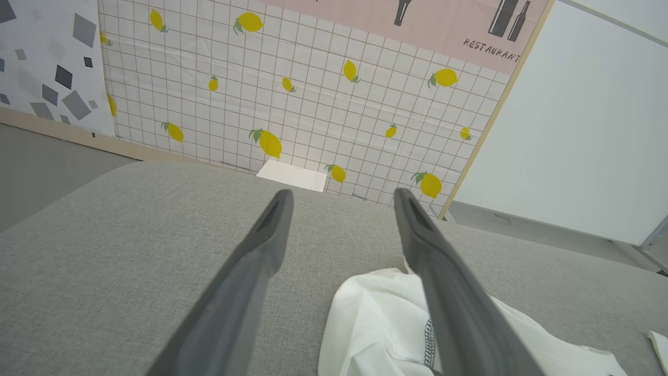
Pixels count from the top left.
Prompt: depth of the surface at (262,351)
Reply in plain English.
Response: About 0.184m from the camera.

Prompt: Do you think the surface at (484,193) or the surface at (498,292) is closer to the camera? Reply in plain English.
Response: Closer: the surface at (498,292)

Prompt: Which object, the surface at (489,252) or the surface at (148,13), has more distance to the camera? Reply in plain English.
Response: I think the surface at (148,13).

Prompt: What is the distance between the camera and the surface at (591,185)? Reply in plain English.
Response: About 1.085m from the camera.

Prompt: i need the depth for the surface at (442,59)
Reply in plain English.
Response: The surface at (442,59) sits about 0.740m away.

